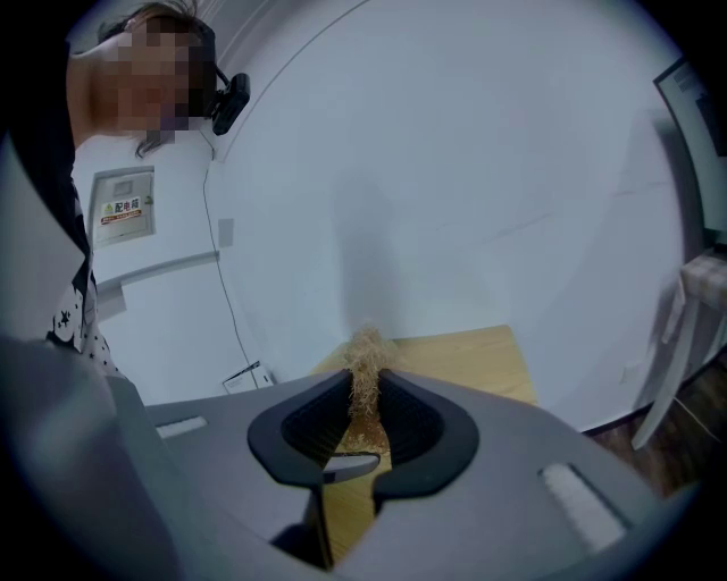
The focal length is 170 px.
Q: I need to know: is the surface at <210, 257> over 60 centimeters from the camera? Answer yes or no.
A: yes
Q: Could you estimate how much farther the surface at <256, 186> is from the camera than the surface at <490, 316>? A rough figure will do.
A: 31 centimeters
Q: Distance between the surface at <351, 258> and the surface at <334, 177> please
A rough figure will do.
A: 28 centimeters
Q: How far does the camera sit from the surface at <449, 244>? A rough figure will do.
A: 42 centimeters
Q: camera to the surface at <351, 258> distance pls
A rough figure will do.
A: 57 centimeters
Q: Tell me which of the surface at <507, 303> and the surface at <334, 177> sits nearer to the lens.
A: the surface at <507, 303>
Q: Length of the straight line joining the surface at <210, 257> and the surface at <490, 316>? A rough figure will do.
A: 152 centimeters
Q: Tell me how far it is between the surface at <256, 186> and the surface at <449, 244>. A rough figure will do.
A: 92 centimeters
